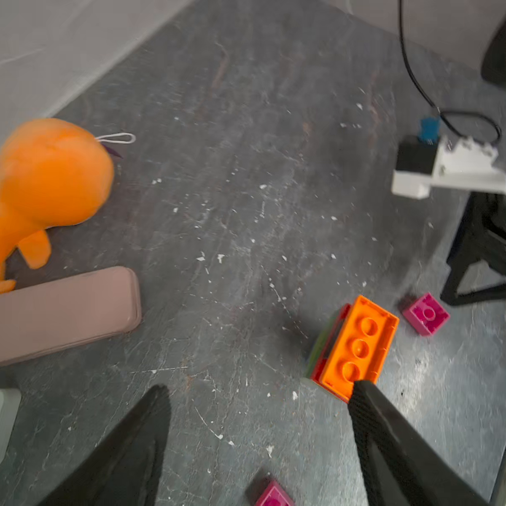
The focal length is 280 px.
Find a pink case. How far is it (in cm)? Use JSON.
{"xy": [55, 316], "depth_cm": 29.5}
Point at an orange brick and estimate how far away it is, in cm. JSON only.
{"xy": [358, 345], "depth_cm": 19.7}
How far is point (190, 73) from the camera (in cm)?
47.0
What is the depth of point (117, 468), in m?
0.06
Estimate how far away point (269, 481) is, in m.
0.27
